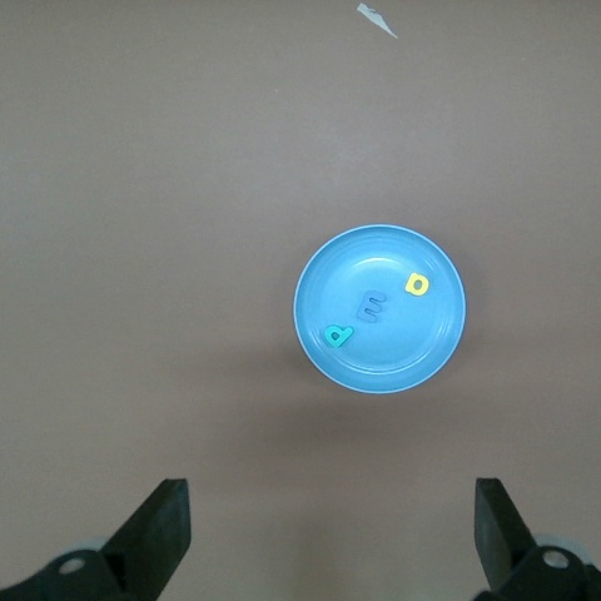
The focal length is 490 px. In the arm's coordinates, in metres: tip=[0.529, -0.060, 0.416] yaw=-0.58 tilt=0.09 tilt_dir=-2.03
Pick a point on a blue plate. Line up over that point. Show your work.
Blue plate: at (392, 361)
Going straight down, the gripper lands at: (351, 297)
Gap right in the image ≈ 0.047 m
Gap up in the image ≈ -0.078 m
Image right, in the arm's axes = (cos(yaw), sin(yaw)) = (cos(-0.58), sin(-0.58)) = (0.836, -0.548)
Image up, in the arm's axes = (-sin(yaw), cos(yaw)) = (0.548, 0.836)
Move = gap right * image right + gap up * image up = 0.047 * (0.836, -0.548) + (-0.078) * (0.548, 0.836) = (-0.003, -0.091) m
Goal = tip + move = (0.529, -0.060) + (-0.003, -0.091) = (0.526, -0.151) m
Length of the move = sqrt((-0.003)^2 + (-0.091)^2) = 0.091 m
Lined up to begin with (within 0.02 m)? 0.091 >= 0.02, so no
